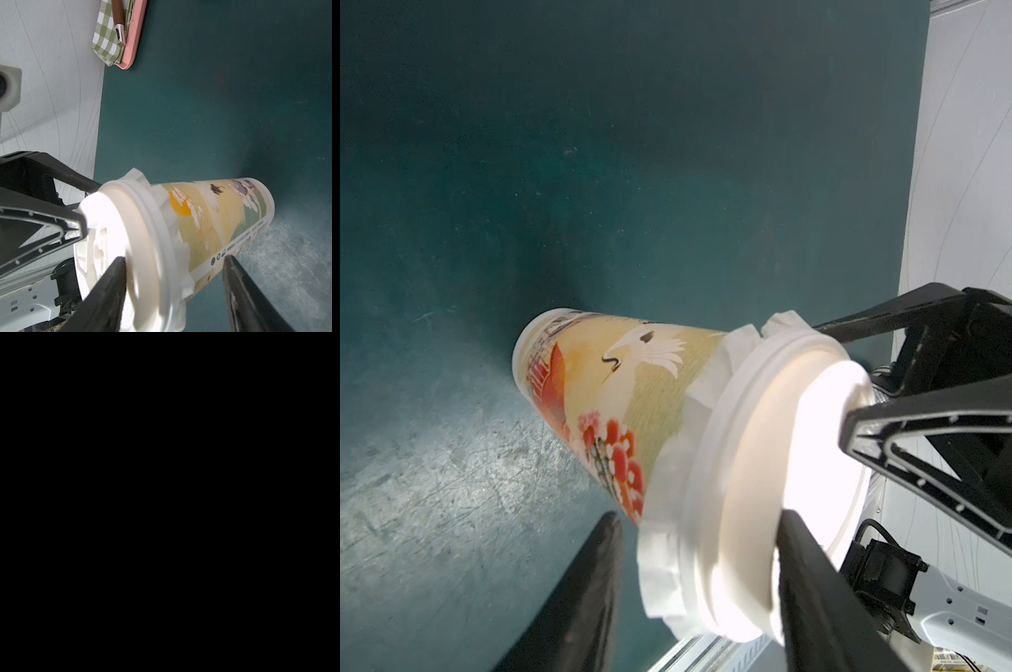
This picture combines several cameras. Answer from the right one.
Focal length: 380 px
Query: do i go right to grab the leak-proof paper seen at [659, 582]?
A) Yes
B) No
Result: B
